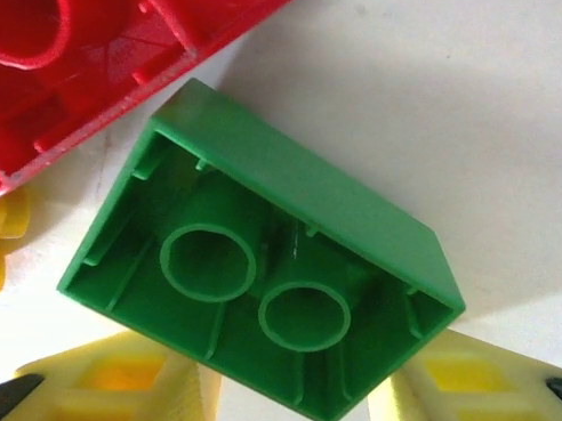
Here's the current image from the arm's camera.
- If the image were flipped vertically, which would be further left, the green brick located at x=230, y=281 or the red lego located at x=70, y=2?
= the red lego
- A cursor meant for the green brick located at x=230, y=281 was placed on the red lego located at x=70, y=2 by mistake. Which direction, as seen in this photo, corrects it: left or right?
= right
